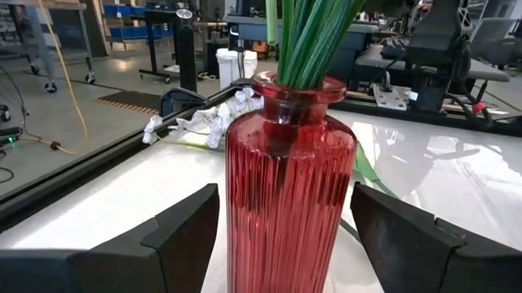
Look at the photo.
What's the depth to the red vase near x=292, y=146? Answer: 87 millimeters.
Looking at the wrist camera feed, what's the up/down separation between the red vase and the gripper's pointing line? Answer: 26 millimeters up.
